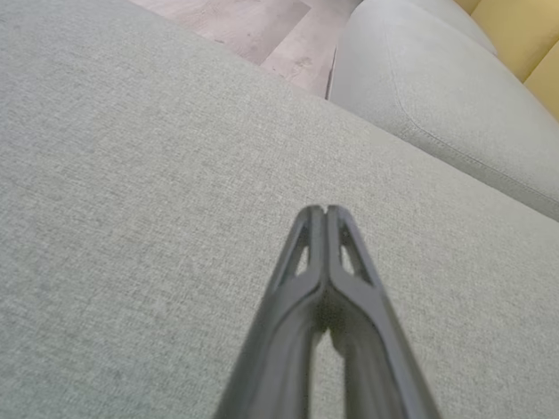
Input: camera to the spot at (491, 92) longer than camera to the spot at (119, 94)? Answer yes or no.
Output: Yes.
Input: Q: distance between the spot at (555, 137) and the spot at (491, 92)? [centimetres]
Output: roughly 15.5 cm
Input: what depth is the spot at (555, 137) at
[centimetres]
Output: Close to 79.8 cm.
